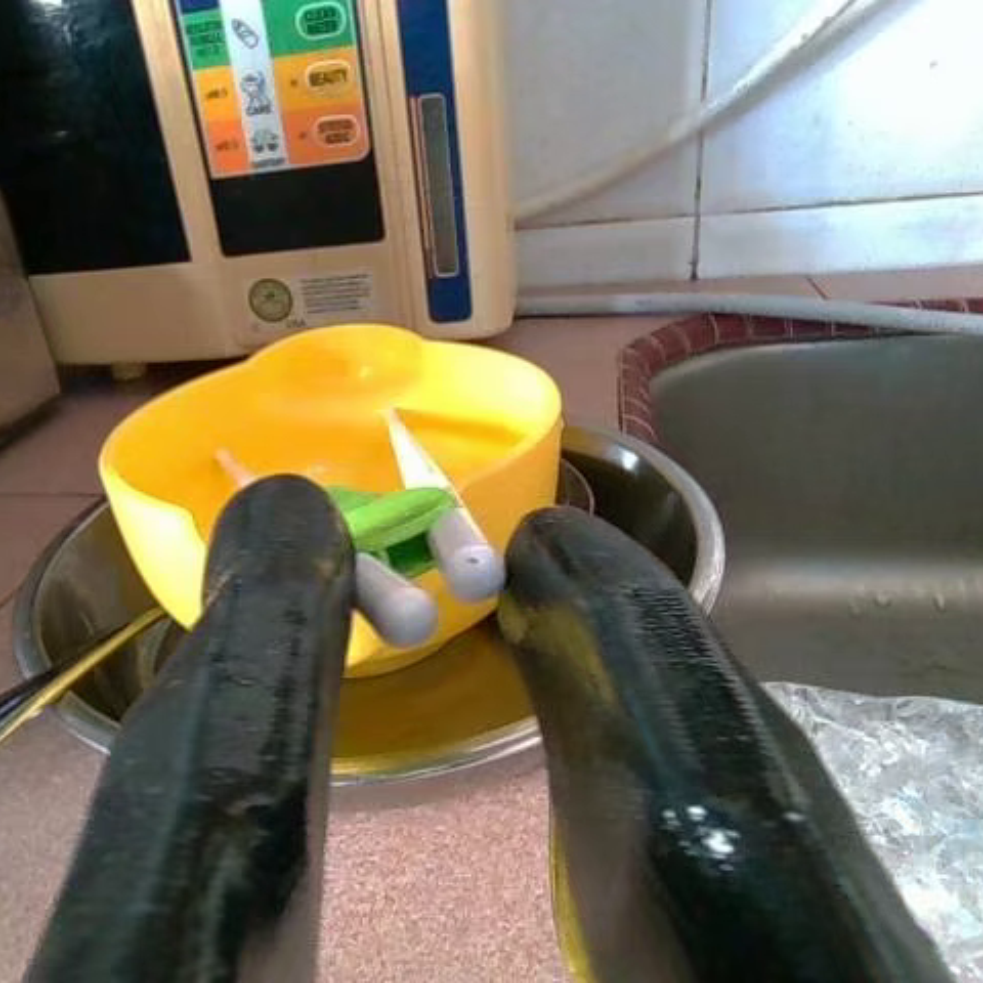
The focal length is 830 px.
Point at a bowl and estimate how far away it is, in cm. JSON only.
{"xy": [302, 408], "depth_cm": 24.8}
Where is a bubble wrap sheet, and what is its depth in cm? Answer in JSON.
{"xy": [930, 773], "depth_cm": 11.3}
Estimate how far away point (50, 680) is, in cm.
15.5
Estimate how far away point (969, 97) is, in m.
0.406
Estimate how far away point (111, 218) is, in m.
0.352
